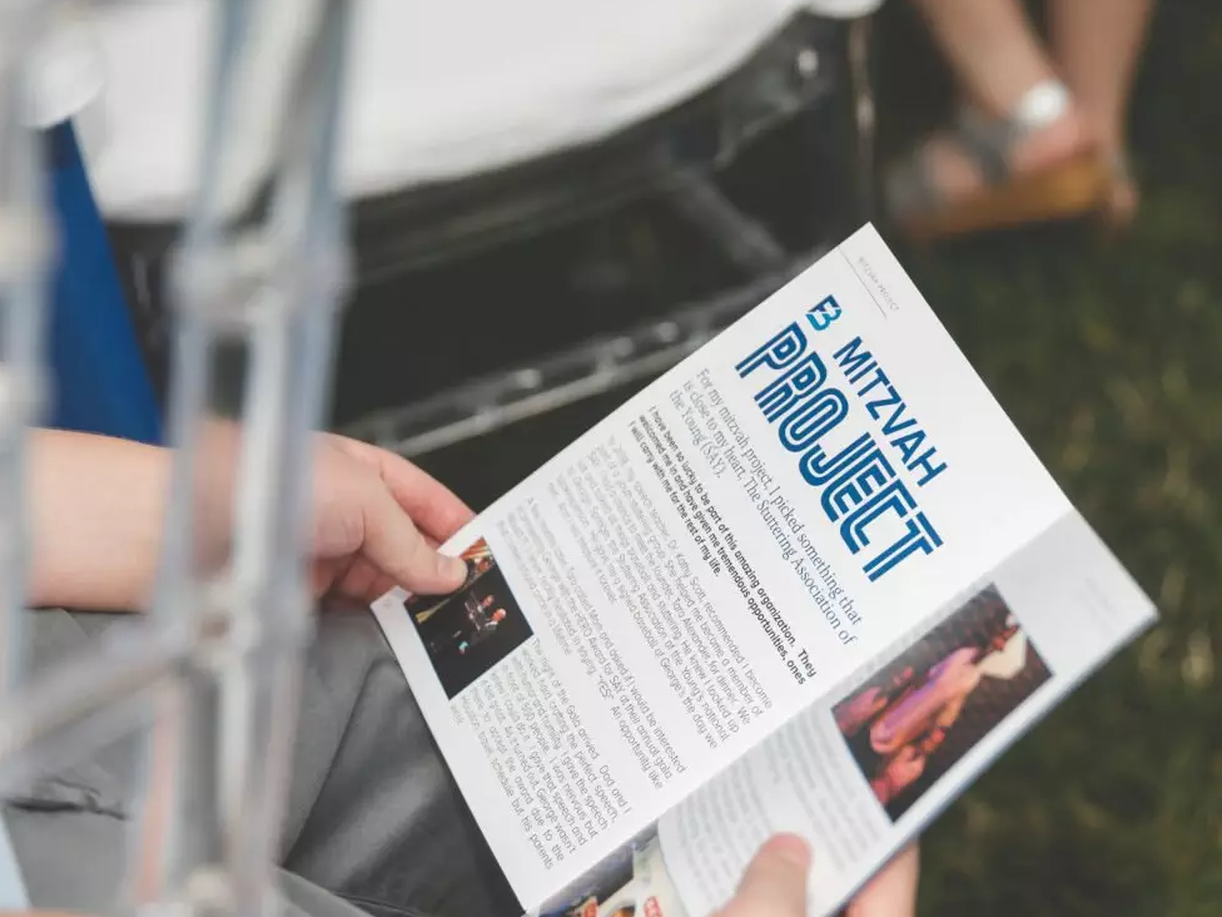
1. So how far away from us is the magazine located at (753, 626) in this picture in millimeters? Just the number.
1047
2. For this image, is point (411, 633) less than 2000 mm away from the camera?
yes
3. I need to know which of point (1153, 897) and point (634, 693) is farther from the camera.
point (1153, 897)
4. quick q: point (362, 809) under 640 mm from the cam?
no
